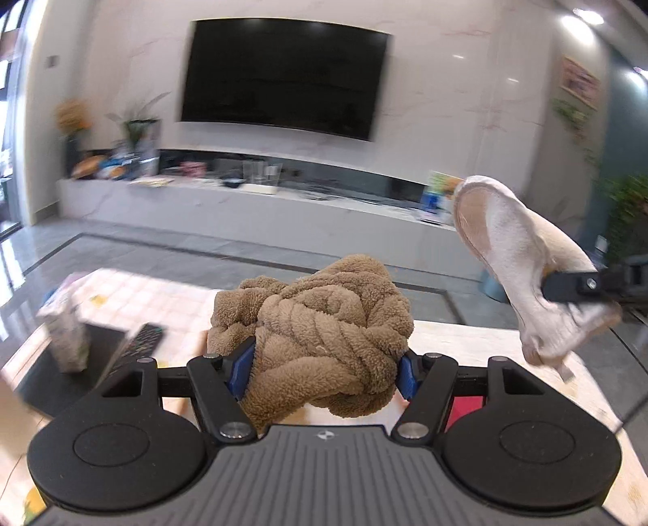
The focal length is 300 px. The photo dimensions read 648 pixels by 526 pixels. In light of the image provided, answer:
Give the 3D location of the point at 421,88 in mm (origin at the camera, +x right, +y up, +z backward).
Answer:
(572, 1099, -1507)

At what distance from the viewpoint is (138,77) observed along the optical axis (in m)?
1.44

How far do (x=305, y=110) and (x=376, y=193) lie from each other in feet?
2.21

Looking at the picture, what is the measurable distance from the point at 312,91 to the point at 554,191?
1.84m

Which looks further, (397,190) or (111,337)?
(397,190)

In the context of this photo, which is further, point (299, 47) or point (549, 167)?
point (549, 167)

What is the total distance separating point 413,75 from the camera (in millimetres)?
1472

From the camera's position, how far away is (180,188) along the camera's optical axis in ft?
5.23

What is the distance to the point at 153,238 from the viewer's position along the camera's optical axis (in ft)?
5.26

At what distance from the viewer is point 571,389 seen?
0.44 m

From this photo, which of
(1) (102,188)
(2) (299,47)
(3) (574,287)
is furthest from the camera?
(1) (102,188)

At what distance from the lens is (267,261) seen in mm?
1589

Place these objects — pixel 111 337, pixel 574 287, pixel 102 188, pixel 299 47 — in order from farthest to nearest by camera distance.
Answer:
pixel 102 188 > pixel 299 47 > pixel 111 337 > pixel 574 287

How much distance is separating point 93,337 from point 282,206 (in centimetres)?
135.8

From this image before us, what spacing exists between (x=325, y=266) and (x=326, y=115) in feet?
2.78

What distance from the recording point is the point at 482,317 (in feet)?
4.65

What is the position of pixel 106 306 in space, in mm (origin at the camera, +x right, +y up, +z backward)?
(-405, -64, -453)

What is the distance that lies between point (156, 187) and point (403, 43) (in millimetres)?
1723

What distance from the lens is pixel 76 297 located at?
450 millimetres

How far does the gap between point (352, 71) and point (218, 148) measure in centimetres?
93.5

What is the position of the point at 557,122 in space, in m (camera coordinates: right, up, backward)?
(1.667, 1.076, -1.496)

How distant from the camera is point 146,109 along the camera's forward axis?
155.9 cm
